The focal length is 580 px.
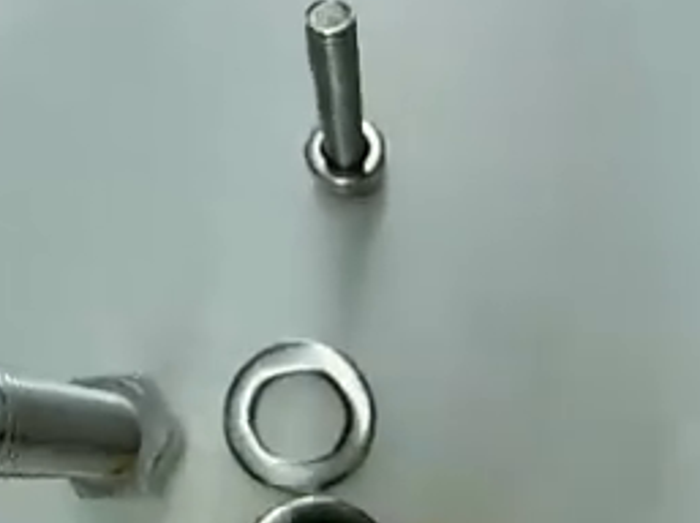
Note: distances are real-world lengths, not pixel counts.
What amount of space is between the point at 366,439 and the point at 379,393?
0.012 meters

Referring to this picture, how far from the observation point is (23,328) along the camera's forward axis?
0.480ft

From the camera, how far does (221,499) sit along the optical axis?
0.130 metres

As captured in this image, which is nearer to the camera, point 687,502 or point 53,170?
point 687,502

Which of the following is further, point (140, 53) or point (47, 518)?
point (140, 53)

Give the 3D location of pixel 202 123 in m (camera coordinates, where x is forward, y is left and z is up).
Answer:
(0.164, 0.043, 0.041)

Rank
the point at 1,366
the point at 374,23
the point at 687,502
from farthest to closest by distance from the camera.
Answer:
the point at 374,23 > the point at 1,366 > the point at 687,502

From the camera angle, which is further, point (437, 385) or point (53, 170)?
point (53, 170)

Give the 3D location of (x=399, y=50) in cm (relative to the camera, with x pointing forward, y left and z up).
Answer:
(16.8, -1.6, 6.5)

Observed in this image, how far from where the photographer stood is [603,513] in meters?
0.123

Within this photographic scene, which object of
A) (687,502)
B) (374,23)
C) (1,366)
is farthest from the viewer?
(374,23)

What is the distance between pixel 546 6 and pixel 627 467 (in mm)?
144

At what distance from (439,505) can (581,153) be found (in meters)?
0.103

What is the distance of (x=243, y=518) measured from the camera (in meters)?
0.128

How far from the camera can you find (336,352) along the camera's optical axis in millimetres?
138

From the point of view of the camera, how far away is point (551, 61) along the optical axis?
0.543ft

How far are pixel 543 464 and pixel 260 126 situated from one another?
119 mm

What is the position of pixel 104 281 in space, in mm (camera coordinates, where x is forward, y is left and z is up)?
(150, 68, -5)

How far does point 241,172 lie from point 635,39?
0.452 feet

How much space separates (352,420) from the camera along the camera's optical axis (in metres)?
0.133

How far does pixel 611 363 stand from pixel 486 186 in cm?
5.7

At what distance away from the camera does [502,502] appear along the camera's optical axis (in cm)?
12.6

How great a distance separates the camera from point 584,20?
17.1 centimetres
